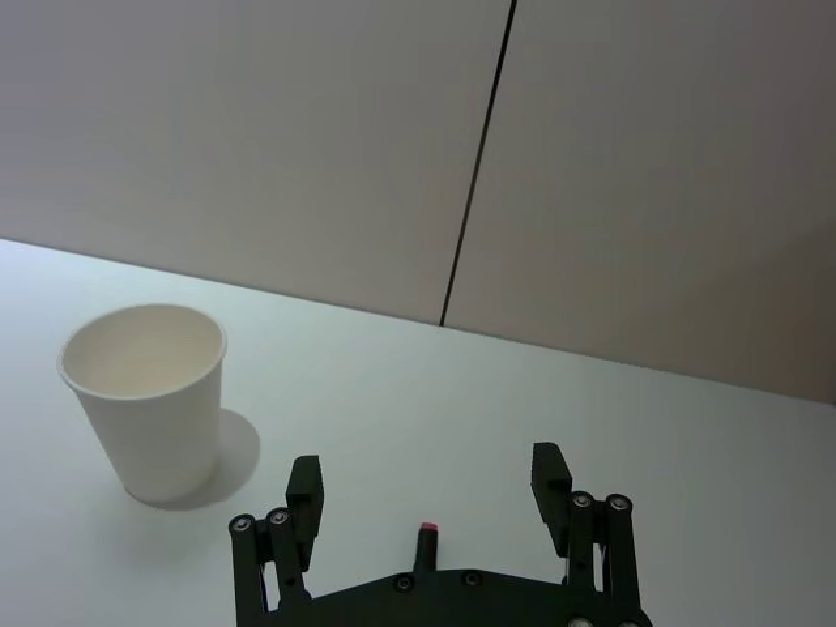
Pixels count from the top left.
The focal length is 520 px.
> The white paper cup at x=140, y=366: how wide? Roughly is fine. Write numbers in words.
Eight centimetres.
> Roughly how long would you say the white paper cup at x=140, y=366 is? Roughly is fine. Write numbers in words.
Thirteen centimetres.
